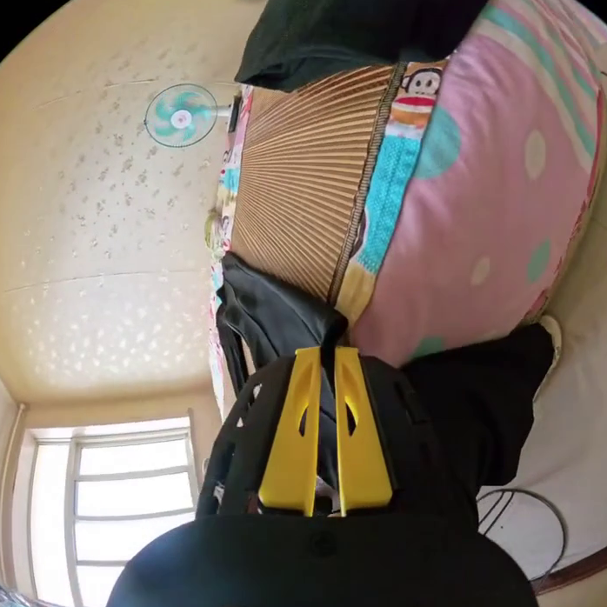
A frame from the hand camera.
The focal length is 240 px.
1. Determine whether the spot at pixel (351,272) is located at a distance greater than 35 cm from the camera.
nope
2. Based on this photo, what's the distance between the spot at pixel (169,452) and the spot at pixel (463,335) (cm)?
259.1
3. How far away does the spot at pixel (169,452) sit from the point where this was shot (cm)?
186.7
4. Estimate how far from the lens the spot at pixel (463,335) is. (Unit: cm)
25.2
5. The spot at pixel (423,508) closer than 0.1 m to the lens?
yep
